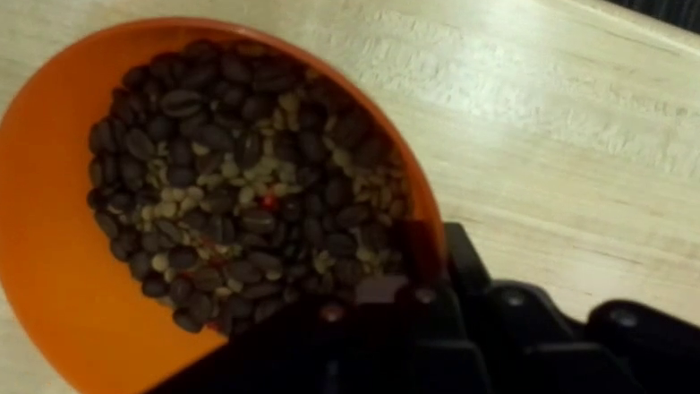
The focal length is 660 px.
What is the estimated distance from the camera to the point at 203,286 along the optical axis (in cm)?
20.3

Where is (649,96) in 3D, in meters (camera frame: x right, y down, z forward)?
(0.116, -0.039, 0.263)

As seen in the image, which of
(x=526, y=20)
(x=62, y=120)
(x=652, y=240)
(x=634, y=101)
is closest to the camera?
(x=62, y=120)

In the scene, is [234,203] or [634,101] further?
[634,101]

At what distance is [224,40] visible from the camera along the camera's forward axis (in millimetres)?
178

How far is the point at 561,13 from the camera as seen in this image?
24.2 cm

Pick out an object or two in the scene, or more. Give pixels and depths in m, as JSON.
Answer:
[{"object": "orange bowl", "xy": [51, 231], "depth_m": 0.192}]

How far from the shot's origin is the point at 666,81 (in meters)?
0.26

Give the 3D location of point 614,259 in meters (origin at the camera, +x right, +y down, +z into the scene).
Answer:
(0.115, 0.027, 0.294)

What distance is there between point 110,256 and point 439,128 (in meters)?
0.13

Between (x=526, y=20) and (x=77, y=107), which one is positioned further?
(x=526, y=20)

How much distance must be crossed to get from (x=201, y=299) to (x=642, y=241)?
0.20 m

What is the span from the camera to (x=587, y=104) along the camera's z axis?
0.850 ft

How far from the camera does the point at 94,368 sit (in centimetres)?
18.9

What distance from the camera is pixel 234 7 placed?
22.1cm

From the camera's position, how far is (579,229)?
284 mm

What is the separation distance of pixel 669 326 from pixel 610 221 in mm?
174

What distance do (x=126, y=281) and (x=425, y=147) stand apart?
121 millimetres
